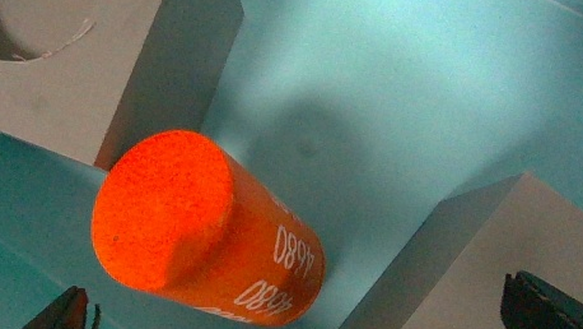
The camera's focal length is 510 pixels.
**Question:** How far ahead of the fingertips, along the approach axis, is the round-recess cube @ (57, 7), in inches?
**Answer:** 3.7

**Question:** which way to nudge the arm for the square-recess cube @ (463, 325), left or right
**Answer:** right

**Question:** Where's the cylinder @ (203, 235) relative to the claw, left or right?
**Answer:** left

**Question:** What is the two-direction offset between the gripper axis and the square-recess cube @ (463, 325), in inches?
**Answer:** 2.0 right, 1.0 down

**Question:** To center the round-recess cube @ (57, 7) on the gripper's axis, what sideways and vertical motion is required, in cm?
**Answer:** 6.6 left, 3.5 up

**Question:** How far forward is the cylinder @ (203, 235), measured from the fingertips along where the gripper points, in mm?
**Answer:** 13

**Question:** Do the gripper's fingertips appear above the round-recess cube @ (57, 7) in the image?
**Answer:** no

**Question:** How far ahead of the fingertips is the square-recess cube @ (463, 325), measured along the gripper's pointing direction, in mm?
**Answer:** 16

